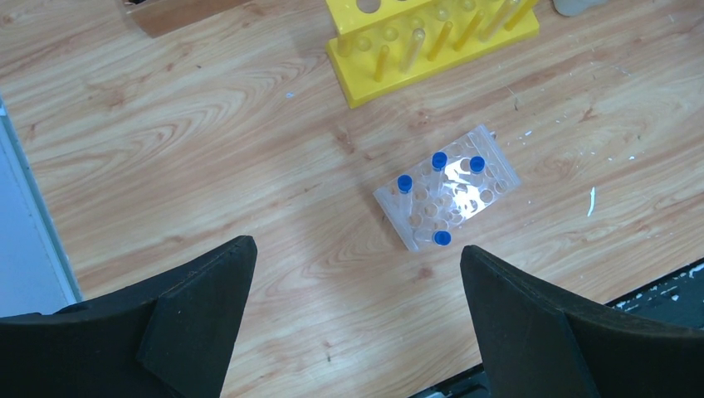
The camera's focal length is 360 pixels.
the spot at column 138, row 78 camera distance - 39.1 cm
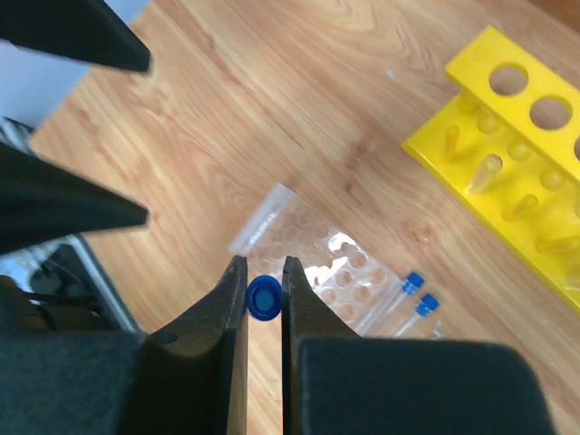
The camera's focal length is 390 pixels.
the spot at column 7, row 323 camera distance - 30.1 cm
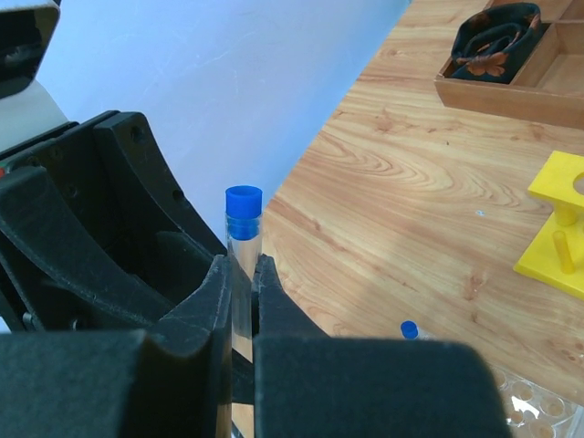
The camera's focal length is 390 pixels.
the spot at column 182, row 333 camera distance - 7.7 cm
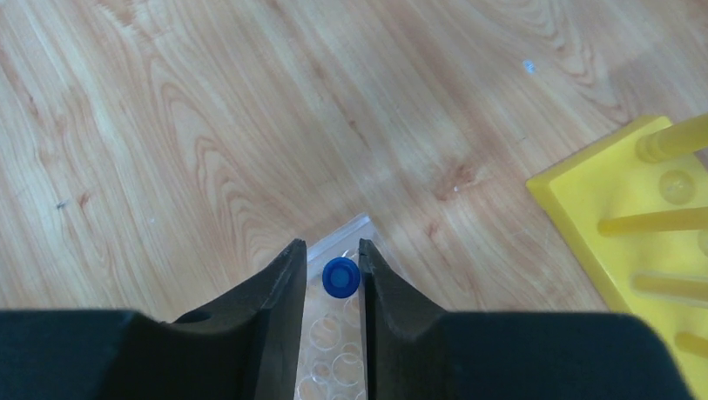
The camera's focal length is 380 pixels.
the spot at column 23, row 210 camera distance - 22.3 cm
